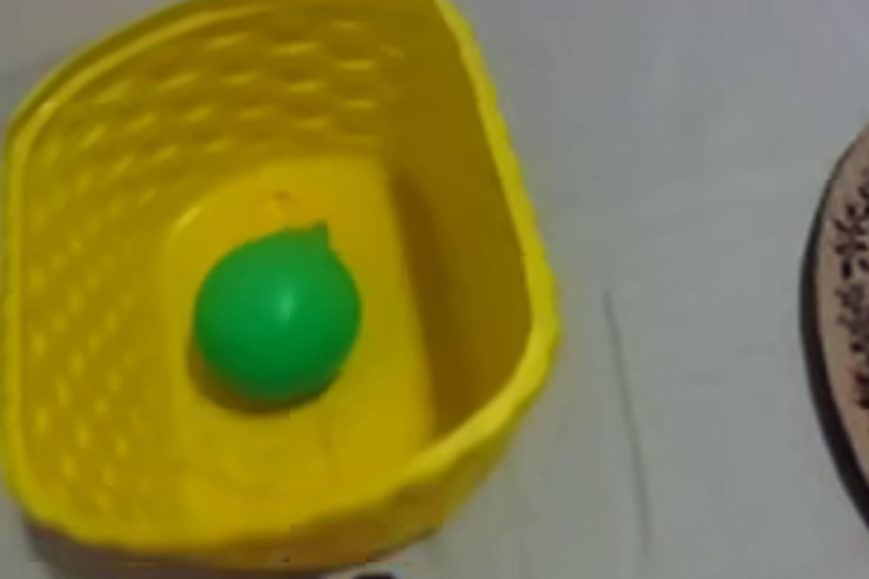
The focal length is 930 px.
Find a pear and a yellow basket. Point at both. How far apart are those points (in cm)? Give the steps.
Pear: at (278, 312), depth ~ 38.1 cm
Yellow basket: at (494, 211), depth ~ 31.5 cm
Difference in the image plane ~ 8.3 cm
Depth difference = 38.1 - 31.5 = 6.6 cm
Straight-line distance = sqrt(difference in the image plane**2 + depth difference**2) = sqrt(8.3**2 + 6.6**2) = 10.6 cm
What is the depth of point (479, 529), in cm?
37.5
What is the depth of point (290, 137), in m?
0.45
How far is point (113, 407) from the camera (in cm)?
38.3
